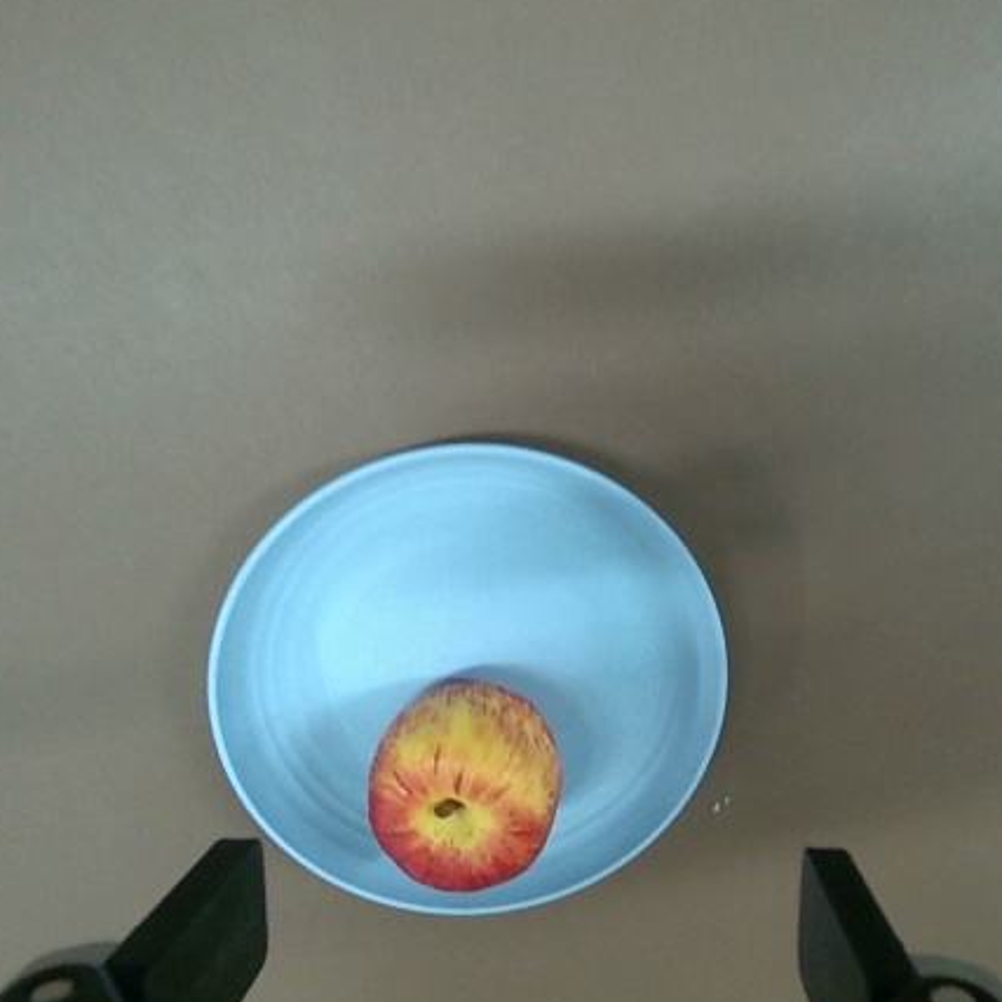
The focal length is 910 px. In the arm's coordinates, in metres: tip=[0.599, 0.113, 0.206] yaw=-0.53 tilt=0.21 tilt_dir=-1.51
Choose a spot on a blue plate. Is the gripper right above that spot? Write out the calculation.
Blue plate: pixel (498, 564)
Going straight down, the gripper lands at: (503, 582)
Error right in the image ≈ -0.001 m
Error up in the image ≈ 0.008 m
Image right, in the arm's axes = (cos(yaw), sin(yaw)) = (cos(-0.53), sin(-0.53)) = (0.863, -0.506)
Image up, in the arm's axes = (-sin(yaw), cos(yaw)) = (0.506, 0.863)
Move = error right · image right + error up · image up = -0.001 · (0.863, -0.506) + 0.008 · (0.506, 0.863) = (0.003, 0.007) m
Target = tip + move = (0.599, 0.113) + (0.003, 0.007) = (0.602, 0.120) m
Length of the move = √(0.003² + 0.007²) = 0.008 m
Lined up (within 0.02 m)? 0.008 < 0.02, so yes
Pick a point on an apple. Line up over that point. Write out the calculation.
Apple: pixel (468, 780)
Going straight down, the gripper lands at: (503, 582)
Error right in the image ≈ -0.017 m
Error up in the image ≈ -0.055 m
Image right, in the arm's axes = (cos(yaw), sin(yaw)) = (cos(-0.53), sin(-0.53)) = (0.863, -0.506)
Image up, in the arm's axes = (-sin(yaw), cos(yaw)) = (0.506, 0.863)
Move = error right · image right + error up · image up = -0.017 · (0.863, -0.506) + (-0.055) · (0.506, 0.863) = (-0.043, -0.039) m
Target = tip + move = (0.599, 0.113) + (-0.043, -0.039) = (0.556, 0.074) m
Length of the move = √((-0.043)² + (-0.039)²) = 0.058 m
Already lined up (within 0.02 m)? 0.058 ≥ 0.02, so no
